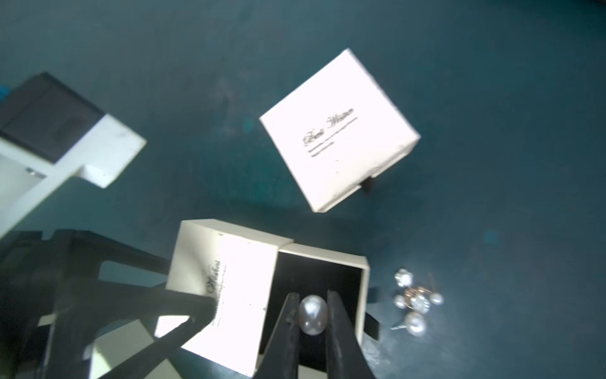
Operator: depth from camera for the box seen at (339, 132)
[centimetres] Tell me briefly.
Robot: The distance between the lens and the box seen at (339, 132) is 14.6 centimetres.
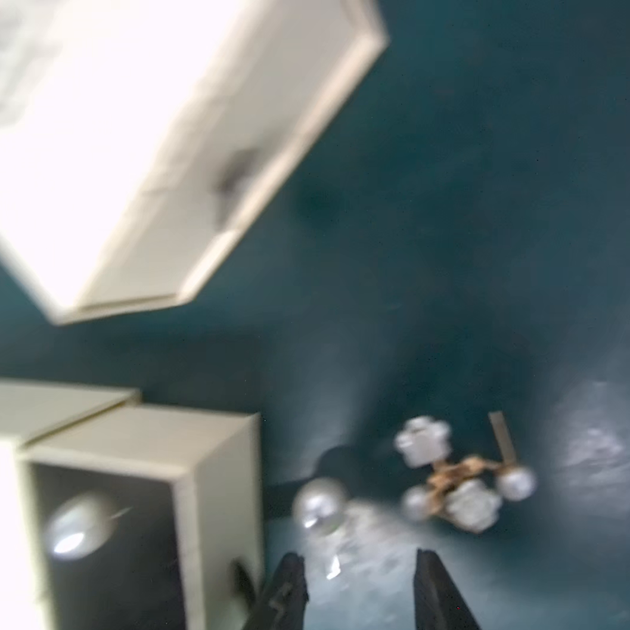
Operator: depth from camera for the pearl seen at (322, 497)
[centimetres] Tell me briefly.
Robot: The distance between the lens and the pearl seen at (322, 497) is 11.2 centimetres.
